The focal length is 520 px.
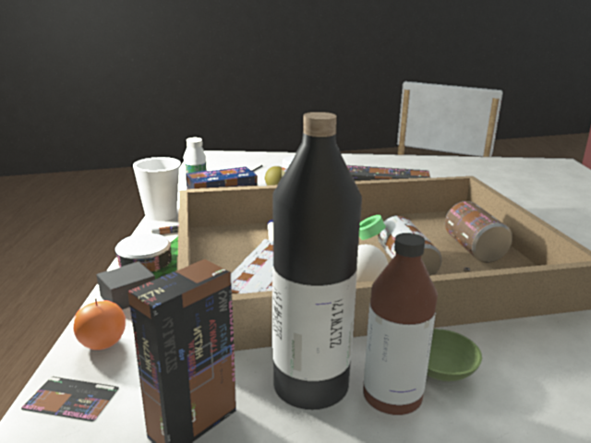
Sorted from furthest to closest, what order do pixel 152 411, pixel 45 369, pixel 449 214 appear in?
pixel 449 214, pixel 45 369, pixel 152 411

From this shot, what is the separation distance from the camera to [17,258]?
253.4 centimetres

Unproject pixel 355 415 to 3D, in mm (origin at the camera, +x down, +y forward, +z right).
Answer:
(209, 559, 65)

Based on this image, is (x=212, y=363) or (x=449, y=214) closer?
(x=212, y=363)

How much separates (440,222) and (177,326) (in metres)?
0.70

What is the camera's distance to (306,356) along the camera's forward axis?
539 millimetres

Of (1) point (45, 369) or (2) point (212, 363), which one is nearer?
(2) point (212, 363)

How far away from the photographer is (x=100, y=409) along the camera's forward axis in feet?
1.85

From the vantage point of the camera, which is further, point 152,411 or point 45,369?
point 45,369

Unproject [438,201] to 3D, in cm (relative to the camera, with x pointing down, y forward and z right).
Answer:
(-4.1, 107.9, 29.8)

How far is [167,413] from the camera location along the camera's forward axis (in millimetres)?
486

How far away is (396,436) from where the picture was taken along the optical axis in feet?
1.75

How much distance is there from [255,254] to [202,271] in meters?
0.33

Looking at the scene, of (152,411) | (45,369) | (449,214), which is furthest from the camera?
(449,214)

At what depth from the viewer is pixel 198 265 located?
506mm

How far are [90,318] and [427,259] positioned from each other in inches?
18.94

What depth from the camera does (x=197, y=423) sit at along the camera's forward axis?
521 millimetres

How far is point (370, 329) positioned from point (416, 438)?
119 mm

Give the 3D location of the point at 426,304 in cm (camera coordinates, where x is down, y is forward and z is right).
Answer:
(8.1, 50.9, 12.9)

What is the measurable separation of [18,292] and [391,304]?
7.129 feet

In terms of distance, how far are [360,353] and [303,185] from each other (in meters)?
0.28

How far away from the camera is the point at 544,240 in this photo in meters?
0.85

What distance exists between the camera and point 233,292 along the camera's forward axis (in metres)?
0.72
